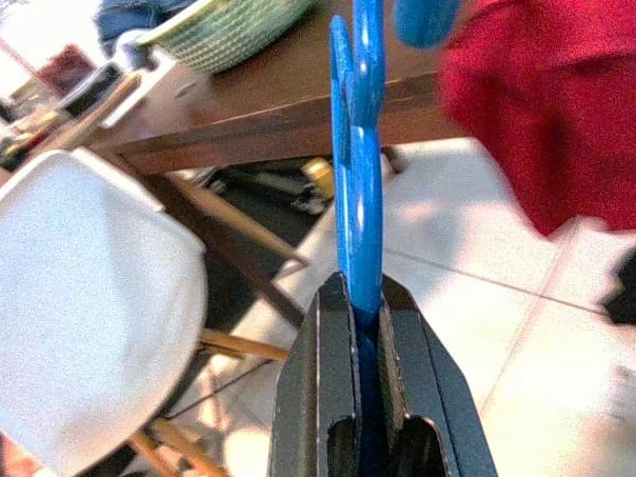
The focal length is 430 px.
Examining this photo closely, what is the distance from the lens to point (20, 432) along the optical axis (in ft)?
1.751

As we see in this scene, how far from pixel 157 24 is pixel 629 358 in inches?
34.97

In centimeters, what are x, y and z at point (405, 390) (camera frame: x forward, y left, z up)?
(6.9, -1.4, -2.4)

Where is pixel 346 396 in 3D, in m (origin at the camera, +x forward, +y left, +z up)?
(0.067, -0.005, -0.025)

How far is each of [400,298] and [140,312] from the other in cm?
62.4

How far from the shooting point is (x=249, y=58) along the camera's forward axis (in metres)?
0.562

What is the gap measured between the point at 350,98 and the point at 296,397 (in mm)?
60

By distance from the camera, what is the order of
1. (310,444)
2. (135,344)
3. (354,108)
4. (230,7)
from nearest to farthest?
(310,444), (354,108), (230,7), (135,344)

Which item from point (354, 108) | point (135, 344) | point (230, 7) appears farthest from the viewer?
point (135, 344)

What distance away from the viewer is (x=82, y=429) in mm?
579

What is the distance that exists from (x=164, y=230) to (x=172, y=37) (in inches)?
12.31

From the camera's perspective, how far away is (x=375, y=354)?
0.278ft

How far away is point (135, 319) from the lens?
2.056ft

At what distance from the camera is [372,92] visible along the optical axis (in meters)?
0.084

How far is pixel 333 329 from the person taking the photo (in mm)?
79

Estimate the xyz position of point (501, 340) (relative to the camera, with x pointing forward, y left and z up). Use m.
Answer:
(0.851, -0.369, -0.205)

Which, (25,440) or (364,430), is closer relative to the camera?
(364,430)

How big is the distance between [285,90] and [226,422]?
97.0cm

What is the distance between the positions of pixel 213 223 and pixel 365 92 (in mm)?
822

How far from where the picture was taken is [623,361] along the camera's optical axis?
708mm

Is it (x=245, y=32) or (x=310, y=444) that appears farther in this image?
(x=245, y=32)

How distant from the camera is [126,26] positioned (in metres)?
0.562

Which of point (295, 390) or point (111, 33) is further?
point (111, 33)
